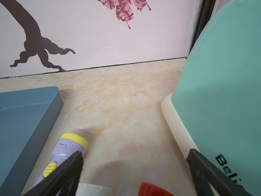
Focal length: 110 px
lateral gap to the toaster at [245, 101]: Right: 0.087 metres
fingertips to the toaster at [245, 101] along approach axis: 0.015 metres
